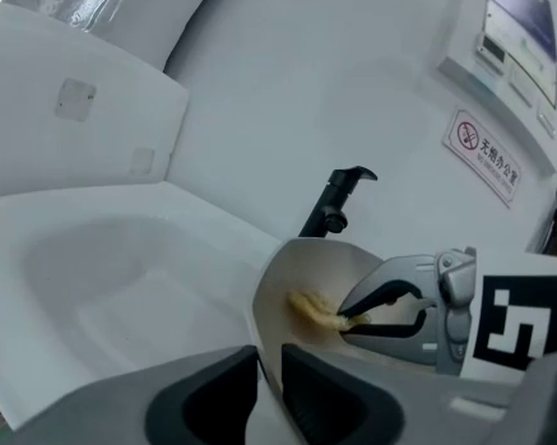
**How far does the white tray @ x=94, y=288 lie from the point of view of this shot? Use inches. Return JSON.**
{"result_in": 7.5}

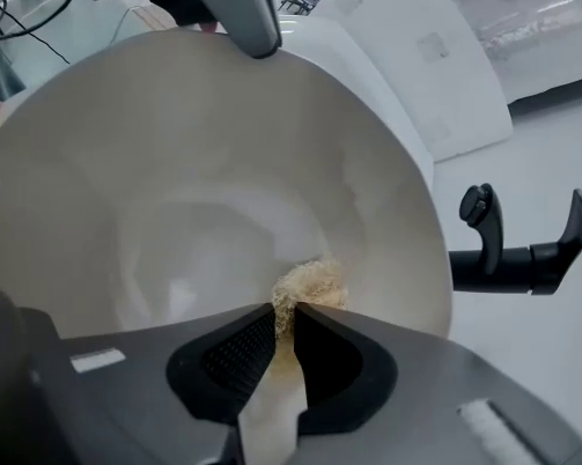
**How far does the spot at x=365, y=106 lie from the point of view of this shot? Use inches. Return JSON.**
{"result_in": 4.2}

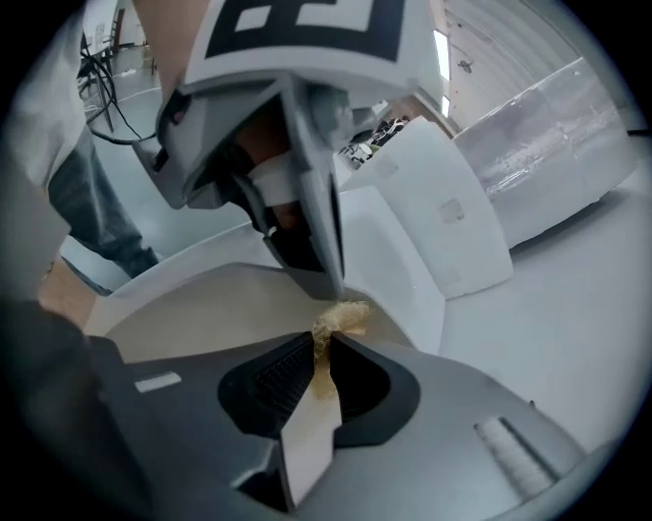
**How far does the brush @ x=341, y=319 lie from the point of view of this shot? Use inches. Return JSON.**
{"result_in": 4.4}

